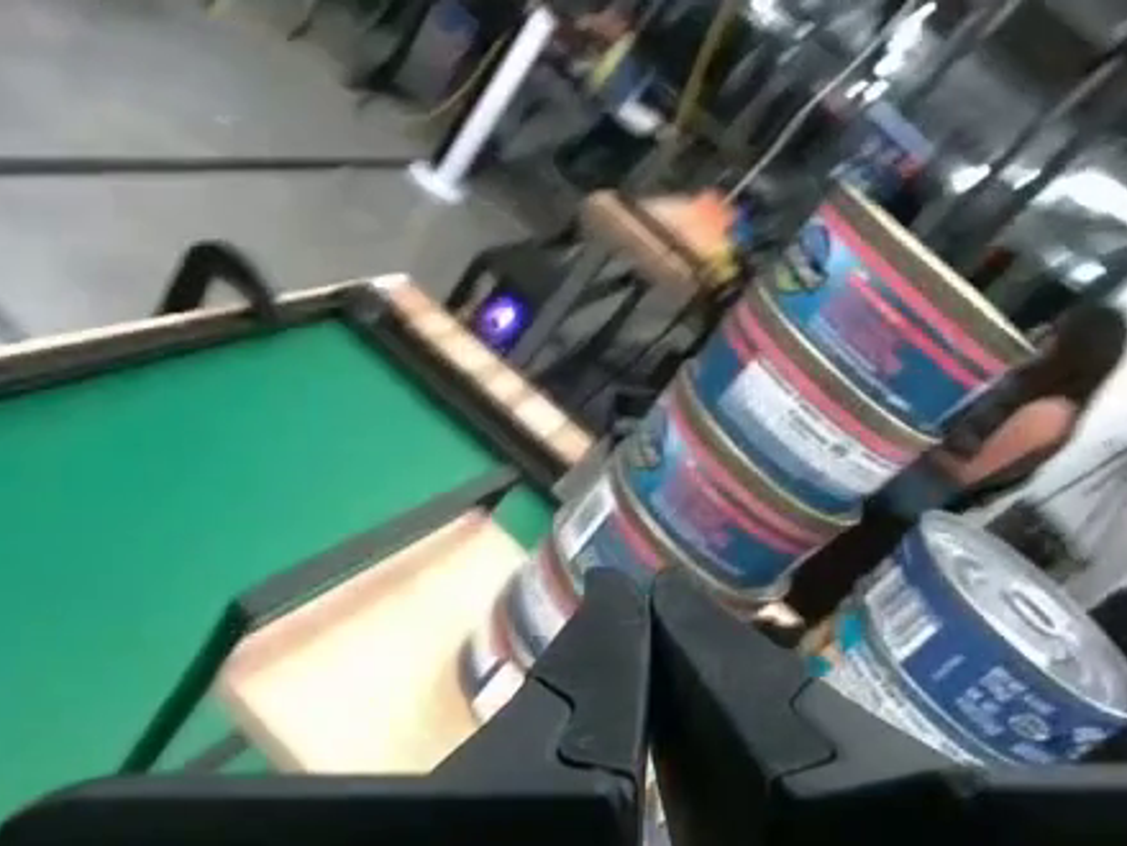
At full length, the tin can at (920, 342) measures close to 74 mm.
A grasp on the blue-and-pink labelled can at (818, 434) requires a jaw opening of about 40 mm.
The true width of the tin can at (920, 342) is 43 mm.
